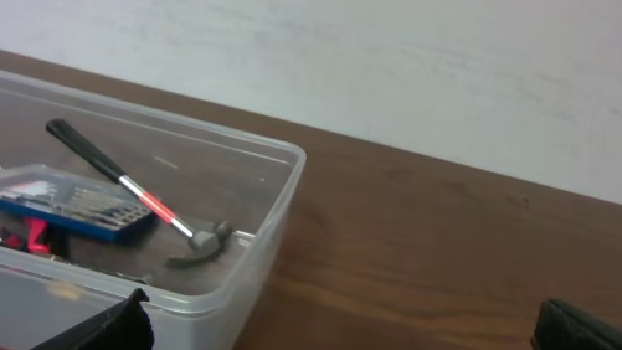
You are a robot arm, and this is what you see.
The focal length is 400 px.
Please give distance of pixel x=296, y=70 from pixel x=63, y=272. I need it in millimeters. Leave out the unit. 443
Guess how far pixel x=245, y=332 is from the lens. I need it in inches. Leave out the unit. 11.4
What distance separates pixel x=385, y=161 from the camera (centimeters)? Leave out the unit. 56.0
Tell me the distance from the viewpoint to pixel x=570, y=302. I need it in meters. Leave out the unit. 0.362
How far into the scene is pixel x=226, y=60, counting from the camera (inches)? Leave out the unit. 23.8
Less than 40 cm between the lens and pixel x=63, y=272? Yes
